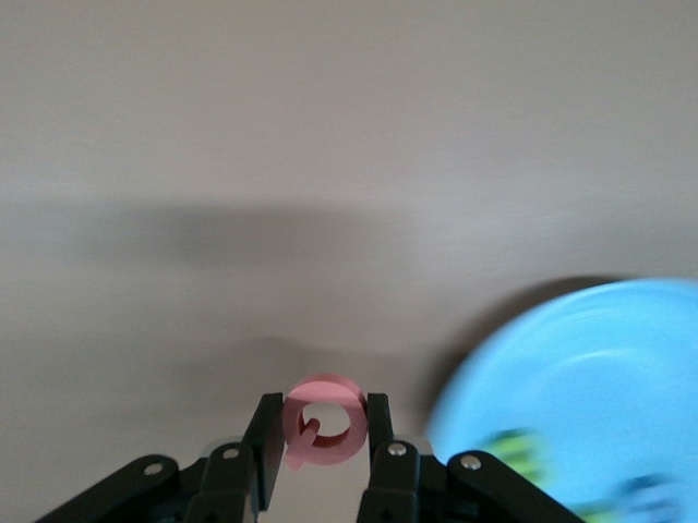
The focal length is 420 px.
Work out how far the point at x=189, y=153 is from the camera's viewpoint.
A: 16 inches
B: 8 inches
B
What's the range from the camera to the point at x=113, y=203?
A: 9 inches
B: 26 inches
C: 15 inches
A
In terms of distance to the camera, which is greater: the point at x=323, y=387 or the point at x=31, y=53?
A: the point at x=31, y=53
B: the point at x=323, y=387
A
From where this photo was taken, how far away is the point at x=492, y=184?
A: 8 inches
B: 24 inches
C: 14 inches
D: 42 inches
A
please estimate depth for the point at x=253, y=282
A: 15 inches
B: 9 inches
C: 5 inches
B
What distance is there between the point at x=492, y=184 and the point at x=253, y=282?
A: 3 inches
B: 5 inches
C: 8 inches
B
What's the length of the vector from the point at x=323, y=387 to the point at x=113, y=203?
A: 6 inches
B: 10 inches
A
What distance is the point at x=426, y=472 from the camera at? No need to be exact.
4 inches.
